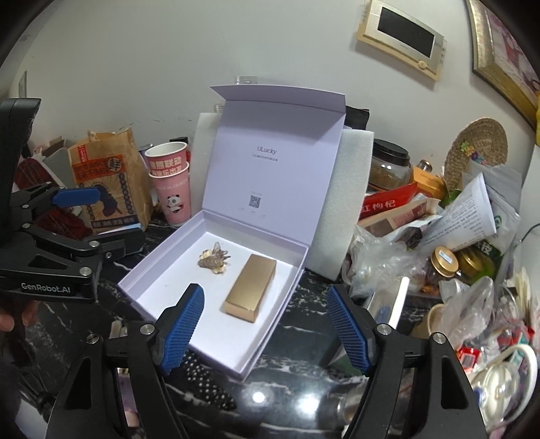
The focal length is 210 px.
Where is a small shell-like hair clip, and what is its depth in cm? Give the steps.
Location: (213, 259)
Edges: (203, 251), (227, 263)
Span in the image = sqrt((227 - 203)**2 + (263 - 251)**2) = 27 px
True span ~ 4.6 cm
Distance = focal length * true span / span in the image = 210 * 4.6 / 27 = 35.8 cm
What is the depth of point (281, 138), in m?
0.31
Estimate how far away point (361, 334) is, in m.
0.07
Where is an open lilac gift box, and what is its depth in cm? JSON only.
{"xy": [275, 194], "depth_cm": 33.5}
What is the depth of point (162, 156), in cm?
32.8
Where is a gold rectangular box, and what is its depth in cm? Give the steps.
Location: (250, 288)
Edges: (235, 280), (265, 293)
Span in the image = sqrt((265 - 235)**2 + (293 - 280)**2) = 33 px
True span ~ 4.7 cm
Distance = focal length * true span / span in the image = 210 * 4.7 / 33 = 29.9 cm
